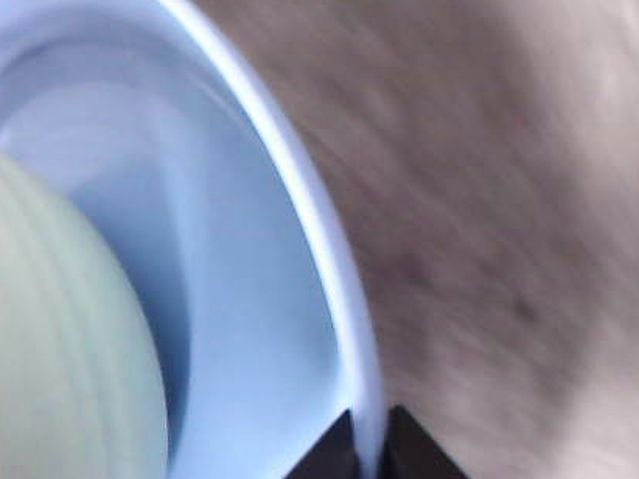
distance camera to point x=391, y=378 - 0.159 m.
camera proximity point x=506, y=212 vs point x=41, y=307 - Point x=41, y=307.
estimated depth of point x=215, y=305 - 0.152 m.
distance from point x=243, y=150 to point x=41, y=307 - 0.048 m.
